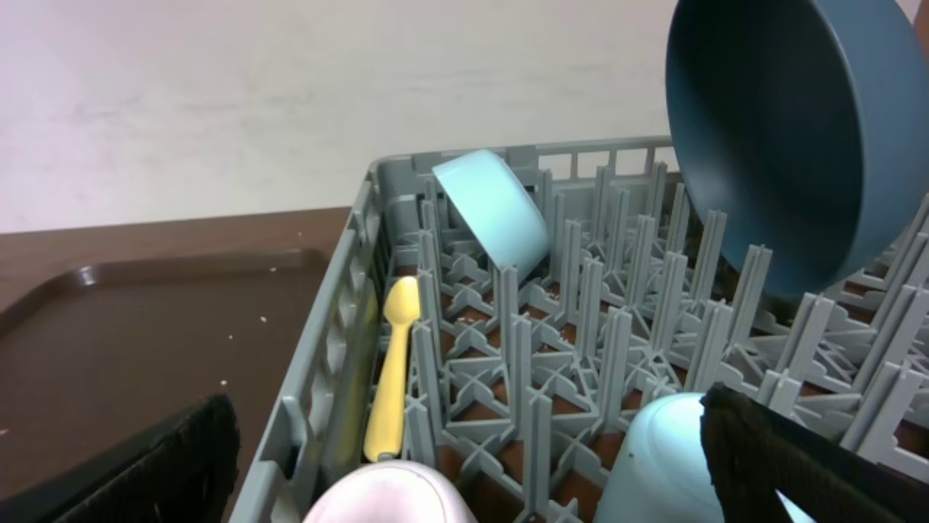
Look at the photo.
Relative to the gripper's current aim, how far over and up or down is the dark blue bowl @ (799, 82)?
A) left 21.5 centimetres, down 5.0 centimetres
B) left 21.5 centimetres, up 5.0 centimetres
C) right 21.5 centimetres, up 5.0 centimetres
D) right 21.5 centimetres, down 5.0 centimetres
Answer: C
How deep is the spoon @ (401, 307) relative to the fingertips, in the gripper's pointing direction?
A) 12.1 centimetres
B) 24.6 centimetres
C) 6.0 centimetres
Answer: B
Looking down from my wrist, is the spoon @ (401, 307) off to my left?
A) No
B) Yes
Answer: B
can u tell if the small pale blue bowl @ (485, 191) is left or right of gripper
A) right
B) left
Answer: A
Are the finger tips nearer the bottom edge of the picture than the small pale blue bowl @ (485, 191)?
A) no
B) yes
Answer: B
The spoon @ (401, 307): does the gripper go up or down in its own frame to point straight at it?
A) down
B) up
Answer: A
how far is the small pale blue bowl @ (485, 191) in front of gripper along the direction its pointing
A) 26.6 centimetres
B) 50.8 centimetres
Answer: A
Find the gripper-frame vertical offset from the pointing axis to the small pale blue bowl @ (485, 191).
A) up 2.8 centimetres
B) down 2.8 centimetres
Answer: B
